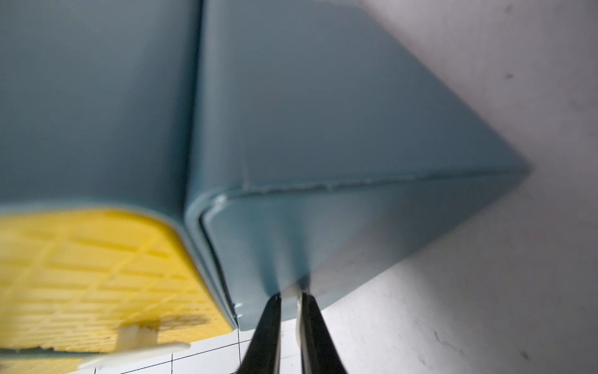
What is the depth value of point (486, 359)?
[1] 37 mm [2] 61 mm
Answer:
2
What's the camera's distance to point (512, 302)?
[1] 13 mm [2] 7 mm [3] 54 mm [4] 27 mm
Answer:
3
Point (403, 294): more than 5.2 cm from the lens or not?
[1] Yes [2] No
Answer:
1
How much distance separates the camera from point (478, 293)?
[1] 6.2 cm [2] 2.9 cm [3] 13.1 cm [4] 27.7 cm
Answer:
1
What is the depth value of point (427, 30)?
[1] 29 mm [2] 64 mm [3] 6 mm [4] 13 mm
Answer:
2
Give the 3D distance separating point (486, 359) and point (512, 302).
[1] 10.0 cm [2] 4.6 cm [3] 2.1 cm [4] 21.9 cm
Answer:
3
